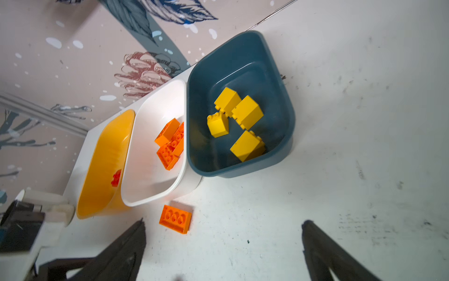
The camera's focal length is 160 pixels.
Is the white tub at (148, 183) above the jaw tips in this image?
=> Yes
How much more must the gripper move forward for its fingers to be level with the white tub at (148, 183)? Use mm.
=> About 212 millimetres
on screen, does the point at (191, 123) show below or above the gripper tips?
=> Above
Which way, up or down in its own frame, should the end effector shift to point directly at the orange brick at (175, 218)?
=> Down
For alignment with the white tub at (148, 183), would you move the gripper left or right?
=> Left
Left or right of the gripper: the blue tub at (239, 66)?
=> Right
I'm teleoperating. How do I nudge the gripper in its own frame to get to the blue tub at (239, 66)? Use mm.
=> Right by 38 millimetres, up by 62 millimetres, forward by 311 millimetres
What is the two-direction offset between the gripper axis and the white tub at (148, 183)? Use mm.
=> Left by 164 millimetres, down by 154 millimetres
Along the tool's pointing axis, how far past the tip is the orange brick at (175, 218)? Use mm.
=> About 134 millimetres
